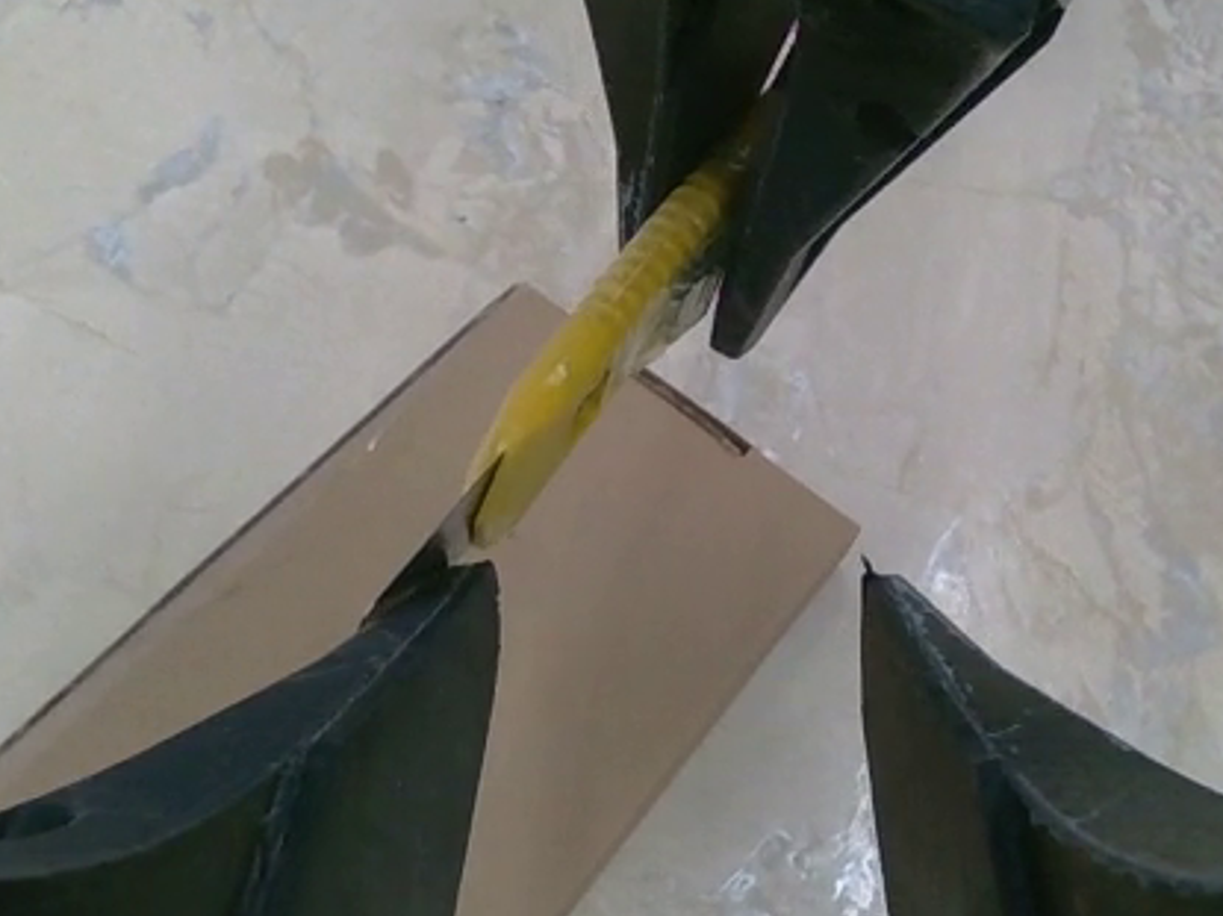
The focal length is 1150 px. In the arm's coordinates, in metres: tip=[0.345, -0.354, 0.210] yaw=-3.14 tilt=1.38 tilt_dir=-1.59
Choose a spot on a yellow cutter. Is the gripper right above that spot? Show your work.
Yellow cutter: at (649, 296)
Spot straight below the gripper: (674, 596)
Offset right in the picture ≈ -0.005 m
Offset up in the picture ≈ 0.040 m
Picture right, in the arm's axes = (cos(yaw), sin(yaw)) = (cos(-3.14), sin(-3.14)) = (-1.000, -0.002)
Picture up, in the arm's axes = (-sin(yaw), cos(yaw)) = (0.002, -1.000)
Move = offset right × picture right + offset up × picture up = -0.005 × (-1.000, -0.002) + 0.040 × (0.002, -1.000) = (0.005, -0.040) m
Goal = tip + move = (0.345, -0.354) + (0.005, -0.040) = (0.350, -0.394) m
Length of the move = √(0.005² + (-0.040)²) = 0.040 m
Lined up (within 0.02 m)? 0.040 ≥ 0.02, so no
